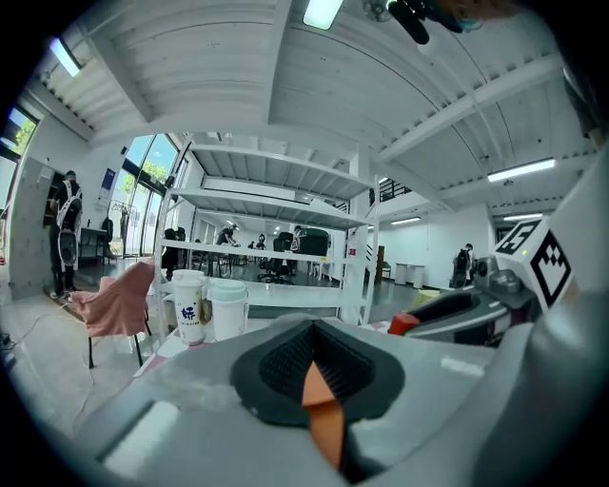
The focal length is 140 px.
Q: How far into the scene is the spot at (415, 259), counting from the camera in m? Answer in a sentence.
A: The spot at (415, 259) has a depth from the camera of 4.07 meters.
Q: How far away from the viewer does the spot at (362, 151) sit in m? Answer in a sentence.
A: Looking through the camera, the spot at (362, 151) is about 1.83 meters away.
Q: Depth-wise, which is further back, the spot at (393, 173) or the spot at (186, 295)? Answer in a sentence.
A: From the camera's viewpoint, the farther of the spot at (393, 173) and the spot at (186, 295) is the spot at (393, 173).
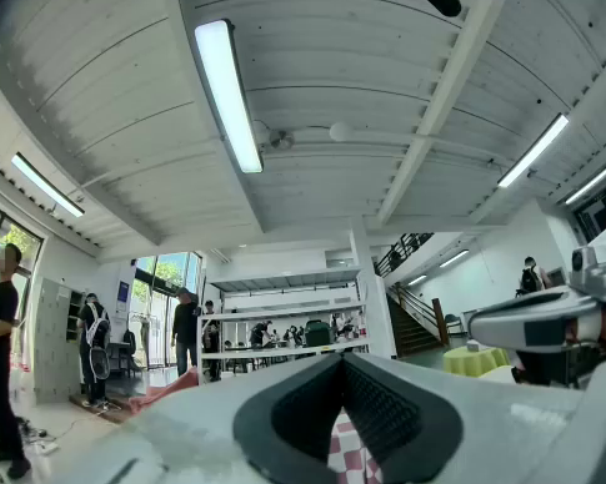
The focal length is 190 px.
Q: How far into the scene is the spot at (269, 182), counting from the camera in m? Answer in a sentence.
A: The spot at (269, 182) has a depth from the camera of 2.20 meters.
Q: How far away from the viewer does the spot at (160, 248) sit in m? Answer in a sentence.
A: Looking through the camera, the spot at (160, 248) is about 2.92 meters away.
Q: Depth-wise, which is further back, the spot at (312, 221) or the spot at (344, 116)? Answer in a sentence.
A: From the camera's viewpoint, the farther of the spot at (312, 221) and the spot at (344, 116) is the spot at (312, 221).
